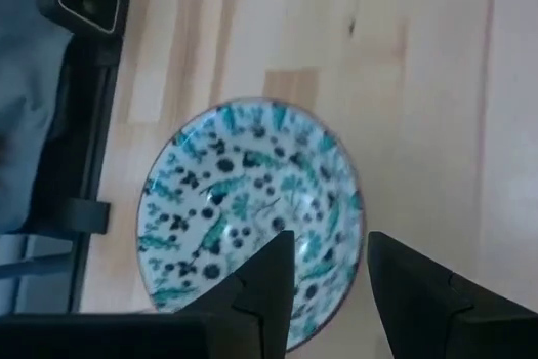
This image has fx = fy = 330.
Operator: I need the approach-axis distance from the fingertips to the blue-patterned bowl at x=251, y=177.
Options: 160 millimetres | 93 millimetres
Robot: 93 millimetres
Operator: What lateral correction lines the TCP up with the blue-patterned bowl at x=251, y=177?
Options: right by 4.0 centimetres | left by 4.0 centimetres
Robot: left by 4.0 centimetres
